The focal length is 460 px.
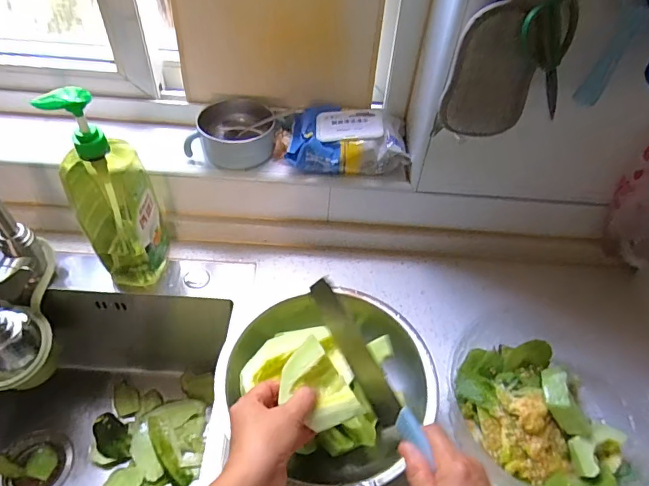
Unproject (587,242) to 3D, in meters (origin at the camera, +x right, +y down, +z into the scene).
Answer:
(0.421, 0.000, 0.731)

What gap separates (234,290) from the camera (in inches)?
26.46

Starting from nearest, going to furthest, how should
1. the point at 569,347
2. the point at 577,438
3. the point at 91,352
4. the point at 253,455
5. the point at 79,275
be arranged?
the point at 253,455 → the point at 577,438 → the point at 569,347 → the point at 79,275 → the point at 91,352

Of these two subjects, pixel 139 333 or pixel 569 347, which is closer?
pixel 569 347

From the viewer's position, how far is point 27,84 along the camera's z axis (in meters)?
0.716

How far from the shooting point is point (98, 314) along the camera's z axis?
79.6cm

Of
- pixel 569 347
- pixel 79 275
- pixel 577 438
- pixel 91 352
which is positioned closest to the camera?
pixel 577 438

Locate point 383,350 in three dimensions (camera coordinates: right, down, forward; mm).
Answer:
(66, 122, 517)

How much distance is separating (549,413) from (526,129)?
0.394 meters

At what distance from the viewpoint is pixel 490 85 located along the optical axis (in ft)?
1.640

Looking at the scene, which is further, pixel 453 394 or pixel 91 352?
pixel 91 352

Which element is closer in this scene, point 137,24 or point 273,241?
point 137,24

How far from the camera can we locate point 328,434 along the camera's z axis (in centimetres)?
49.5

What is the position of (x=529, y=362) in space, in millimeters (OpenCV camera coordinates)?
(264, 154, 587)

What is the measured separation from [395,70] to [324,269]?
1.044ft

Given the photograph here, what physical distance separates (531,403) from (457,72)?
387 millimetres

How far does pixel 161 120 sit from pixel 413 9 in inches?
16.07

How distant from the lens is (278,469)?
13.85 inches

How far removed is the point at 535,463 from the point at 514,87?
16.48 inches

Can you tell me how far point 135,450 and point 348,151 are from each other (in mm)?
559

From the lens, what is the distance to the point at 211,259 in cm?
70.8

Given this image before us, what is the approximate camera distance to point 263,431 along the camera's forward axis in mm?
365

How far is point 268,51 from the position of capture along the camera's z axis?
0.681 metres
